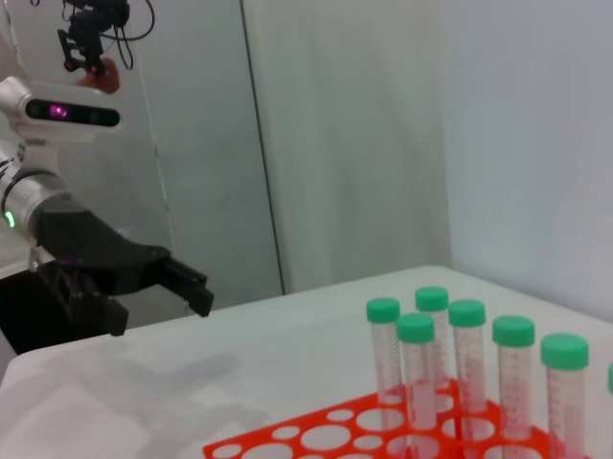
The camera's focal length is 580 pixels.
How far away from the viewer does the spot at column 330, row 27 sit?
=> Approximately 1205 mm
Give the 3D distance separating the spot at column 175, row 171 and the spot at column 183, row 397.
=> Approximately 1420 mm
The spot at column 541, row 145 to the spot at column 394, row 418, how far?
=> Approximately 433 mm
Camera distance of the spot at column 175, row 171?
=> Approximately 1891 mm
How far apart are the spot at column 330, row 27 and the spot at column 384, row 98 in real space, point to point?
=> Approximately 256 mm
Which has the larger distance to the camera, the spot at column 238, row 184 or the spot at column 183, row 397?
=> The spot at column 238, row 184
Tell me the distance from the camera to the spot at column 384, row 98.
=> Approximately 1051 mm
